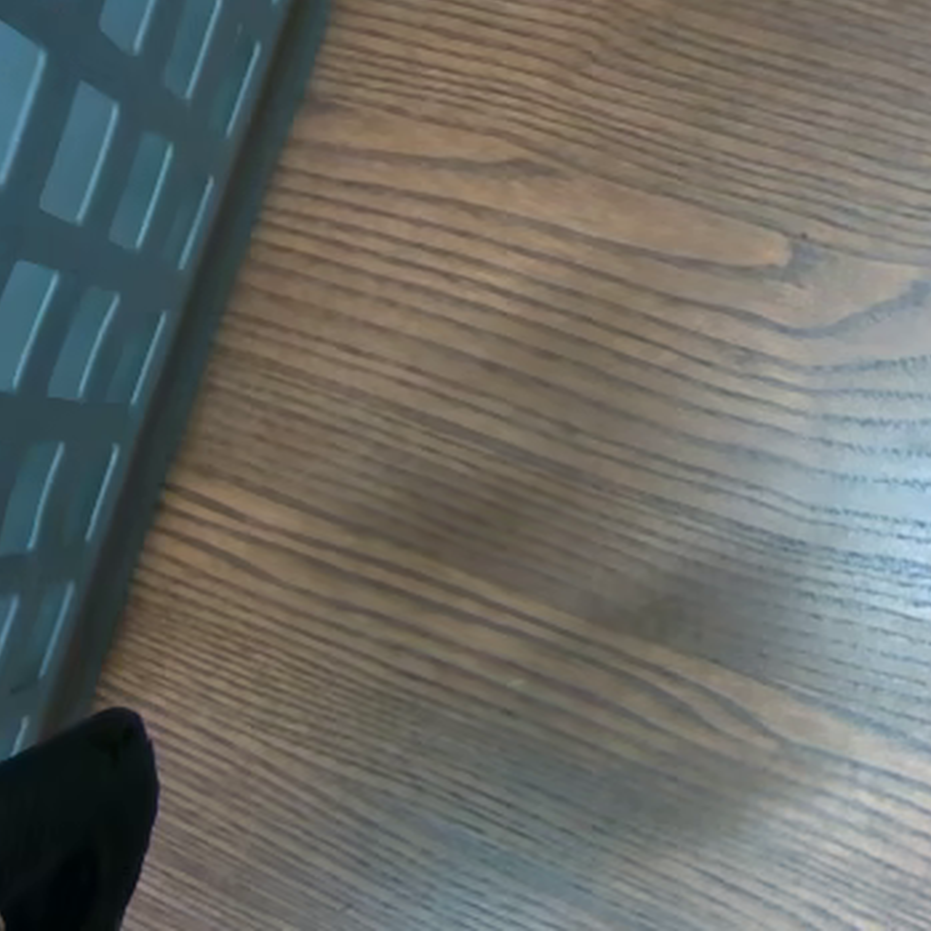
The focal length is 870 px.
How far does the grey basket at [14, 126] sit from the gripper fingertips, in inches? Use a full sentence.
The grey basket at [14, 126] is located 5.8 inches from the end effector's fingertips.
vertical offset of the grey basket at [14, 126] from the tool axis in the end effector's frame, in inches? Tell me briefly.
You'd move 2.3 inches up.
